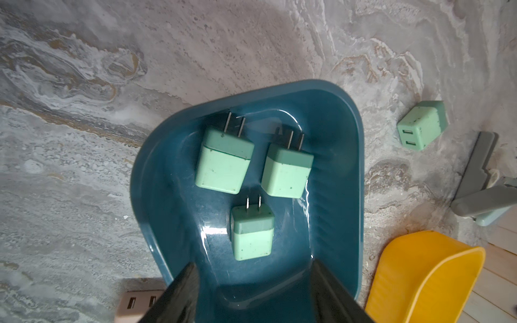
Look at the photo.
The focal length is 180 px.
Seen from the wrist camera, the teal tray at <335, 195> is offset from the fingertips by 8 cm right.
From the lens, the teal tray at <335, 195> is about 18 cm away.
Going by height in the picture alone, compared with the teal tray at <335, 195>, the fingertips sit lower.
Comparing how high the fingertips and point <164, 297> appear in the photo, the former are higher.
